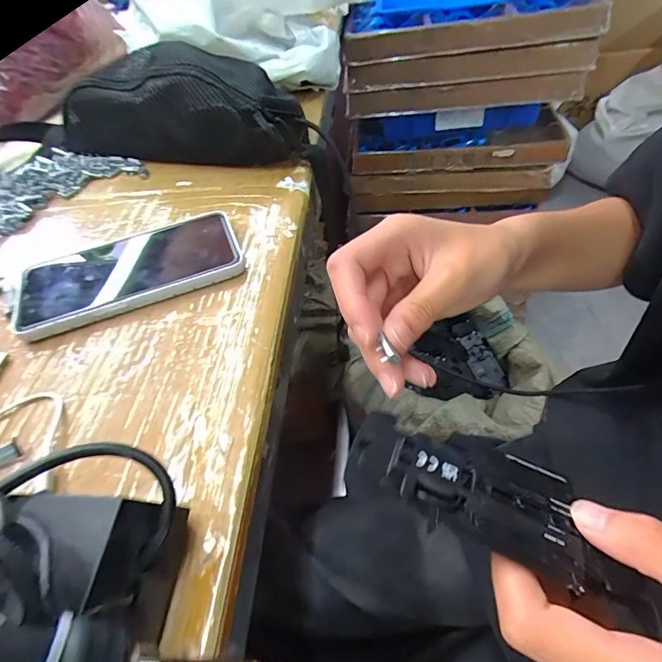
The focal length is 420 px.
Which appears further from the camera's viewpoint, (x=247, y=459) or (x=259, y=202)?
(x=259, y=202)

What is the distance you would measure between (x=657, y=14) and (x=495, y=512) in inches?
80.71

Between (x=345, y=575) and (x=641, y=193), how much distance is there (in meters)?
0.422

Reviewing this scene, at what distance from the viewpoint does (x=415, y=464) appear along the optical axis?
0.542 feet

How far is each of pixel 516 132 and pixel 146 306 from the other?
91.9 cm

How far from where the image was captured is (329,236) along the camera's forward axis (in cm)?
104.5

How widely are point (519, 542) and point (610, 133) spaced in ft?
6.061

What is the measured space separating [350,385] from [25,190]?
0.498 meters

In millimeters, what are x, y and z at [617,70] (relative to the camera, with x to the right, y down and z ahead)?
(1070, -975, 1550)

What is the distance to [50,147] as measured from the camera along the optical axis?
0.466 meters

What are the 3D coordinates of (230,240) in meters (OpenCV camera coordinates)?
(-0.081, -0.072, 0.332)

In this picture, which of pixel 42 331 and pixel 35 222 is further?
pixel 35 222

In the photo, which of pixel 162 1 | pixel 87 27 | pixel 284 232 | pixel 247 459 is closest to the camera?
pixel 247 459

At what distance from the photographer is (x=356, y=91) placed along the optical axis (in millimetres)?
829

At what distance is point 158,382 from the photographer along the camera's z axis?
26.0 cm

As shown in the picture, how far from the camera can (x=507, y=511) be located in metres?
0.157

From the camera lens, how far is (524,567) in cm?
14.3

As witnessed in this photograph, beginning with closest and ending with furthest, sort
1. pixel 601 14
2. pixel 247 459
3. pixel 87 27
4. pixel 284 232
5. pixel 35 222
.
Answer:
pixel 247 459
pixel 284 232
pixel 35 222
pixel 87 27
pixel 601 14

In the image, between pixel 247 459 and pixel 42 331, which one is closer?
pixel 247 459

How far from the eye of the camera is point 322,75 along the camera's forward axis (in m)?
0.524

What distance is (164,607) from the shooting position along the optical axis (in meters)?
0.175

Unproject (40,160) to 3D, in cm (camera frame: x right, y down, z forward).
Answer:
(-31.4, -18.4, 44.9)

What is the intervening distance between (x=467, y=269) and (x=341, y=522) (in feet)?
1.212
